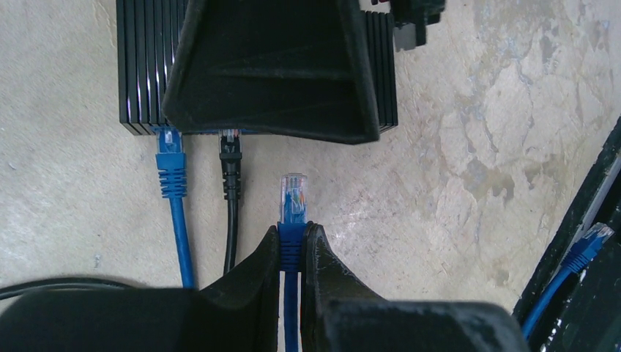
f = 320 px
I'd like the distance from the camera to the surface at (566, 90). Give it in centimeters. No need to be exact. Its depth is about 25cm.
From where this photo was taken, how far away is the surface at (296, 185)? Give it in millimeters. It's 137mm away.
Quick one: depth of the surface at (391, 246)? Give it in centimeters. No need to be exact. Estimated at 20cm.
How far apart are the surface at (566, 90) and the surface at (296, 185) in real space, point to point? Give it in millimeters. Estimated: 254mm.
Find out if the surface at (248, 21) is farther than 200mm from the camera no
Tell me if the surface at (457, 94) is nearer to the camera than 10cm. no
